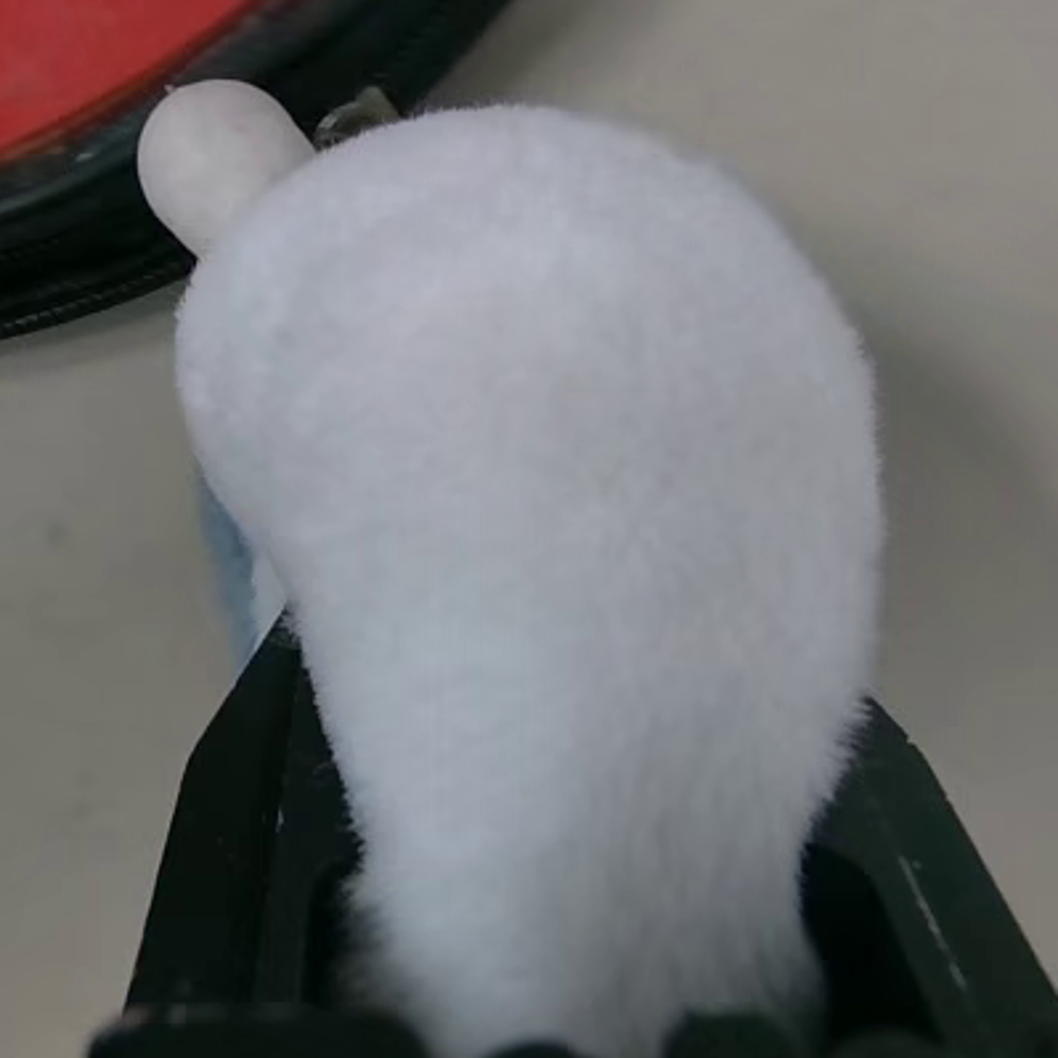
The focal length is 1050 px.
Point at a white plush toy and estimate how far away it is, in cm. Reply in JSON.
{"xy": [544, 584], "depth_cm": 5.7}
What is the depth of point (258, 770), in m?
0.067
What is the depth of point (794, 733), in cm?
6.1
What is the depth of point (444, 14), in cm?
13.0
